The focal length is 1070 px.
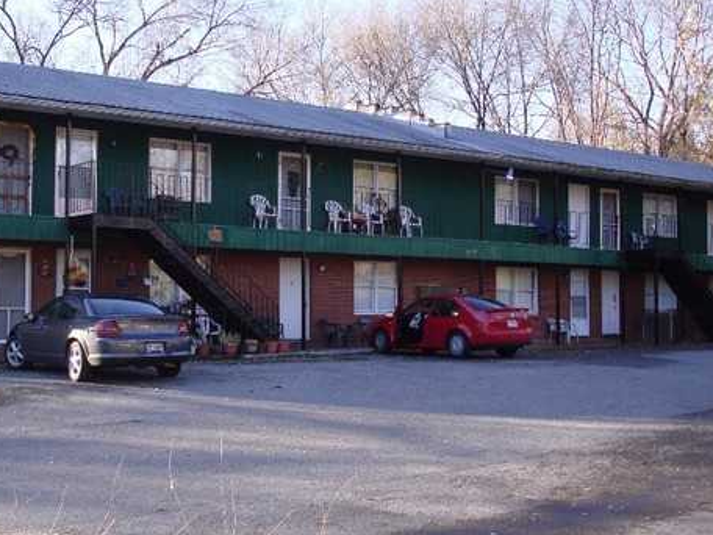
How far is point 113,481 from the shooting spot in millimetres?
9356

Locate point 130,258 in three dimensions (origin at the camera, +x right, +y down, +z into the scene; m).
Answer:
(-5.34, -0.20, 25.12)

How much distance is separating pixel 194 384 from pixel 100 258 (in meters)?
8.35

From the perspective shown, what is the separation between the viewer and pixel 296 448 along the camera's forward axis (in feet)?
37.8

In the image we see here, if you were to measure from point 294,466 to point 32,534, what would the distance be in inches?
138

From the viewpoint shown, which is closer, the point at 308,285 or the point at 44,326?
the point at 44,326

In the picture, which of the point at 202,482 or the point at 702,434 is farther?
the point at 702,434

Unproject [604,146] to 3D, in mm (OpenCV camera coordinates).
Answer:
(11963, -5855, 51684)

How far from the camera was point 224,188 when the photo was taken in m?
26.9

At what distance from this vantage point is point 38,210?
2423 cm

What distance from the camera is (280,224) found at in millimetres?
27996

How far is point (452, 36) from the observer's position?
52456 millimetres

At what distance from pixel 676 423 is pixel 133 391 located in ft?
25.4

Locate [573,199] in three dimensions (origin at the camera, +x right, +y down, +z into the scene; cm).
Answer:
(702, -221, 3472)

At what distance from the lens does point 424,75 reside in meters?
53.1

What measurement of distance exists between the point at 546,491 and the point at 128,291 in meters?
17.2

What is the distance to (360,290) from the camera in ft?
96.4

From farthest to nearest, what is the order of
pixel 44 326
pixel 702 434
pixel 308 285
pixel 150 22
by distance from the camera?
1. pixel 150 22
2. pixel 308 285
3. pixel 44 326
4. pixel 702 434

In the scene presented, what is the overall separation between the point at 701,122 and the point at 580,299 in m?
23.7

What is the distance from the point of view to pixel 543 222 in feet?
108

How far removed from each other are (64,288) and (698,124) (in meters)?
15.1

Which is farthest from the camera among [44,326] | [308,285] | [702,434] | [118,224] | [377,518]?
[308,285]

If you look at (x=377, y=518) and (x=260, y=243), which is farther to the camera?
(x=260, y=243)
